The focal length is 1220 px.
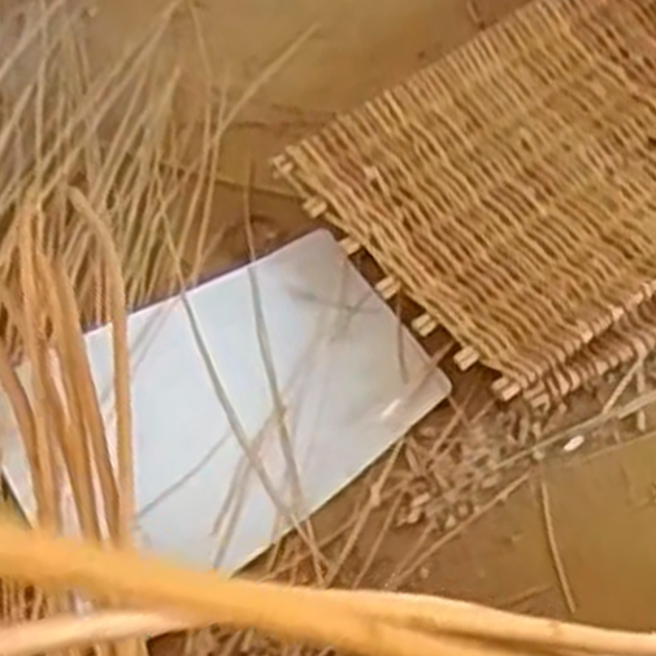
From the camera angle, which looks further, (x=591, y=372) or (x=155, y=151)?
(x=155, y=151)

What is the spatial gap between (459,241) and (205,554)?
1.095 ft

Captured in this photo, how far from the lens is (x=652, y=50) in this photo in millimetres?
1116

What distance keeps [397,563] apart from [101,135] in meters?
0.51

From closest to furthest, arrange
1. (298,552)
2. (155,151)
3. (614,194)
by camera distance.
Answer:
(298,552)
(614,194)
(155,151)

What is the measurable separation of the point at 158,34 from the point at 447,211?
399 mm

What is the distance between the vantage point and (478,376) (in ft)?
3.21

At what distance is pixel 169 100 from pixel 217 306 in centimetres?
24.9

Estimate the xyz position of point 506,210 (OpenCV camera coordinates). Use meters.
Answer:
(0.155, -0.102, 1.049)

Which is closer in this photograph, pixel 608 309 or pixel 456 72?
pixel 608 309

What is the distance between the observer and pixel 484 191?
1.06 meters

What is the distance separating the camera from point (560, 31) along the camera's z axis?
3.701 ft

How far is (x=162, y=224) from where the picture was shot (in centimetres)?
112.7

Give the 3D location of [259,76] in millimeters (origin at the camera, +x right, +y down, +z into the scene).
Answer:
(-68, -252, 1226)

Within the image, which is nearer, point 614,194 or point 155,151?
point 614,194

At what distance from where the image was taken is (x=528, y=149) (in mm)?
1087

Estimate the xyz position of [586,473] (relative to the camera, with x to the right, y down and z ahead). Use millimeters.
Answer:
(205, 115, 954)

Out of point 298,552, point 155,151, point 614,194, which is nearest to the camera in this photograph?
point 298,552

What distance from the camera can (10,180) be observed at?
1.15 m

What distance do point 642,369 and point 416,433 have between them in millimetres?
193

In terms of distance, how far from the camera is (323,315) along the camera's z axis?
1050 millimetres

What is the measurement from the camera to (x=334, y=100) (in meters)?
1.23

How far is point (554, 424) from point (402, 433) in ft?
0.40
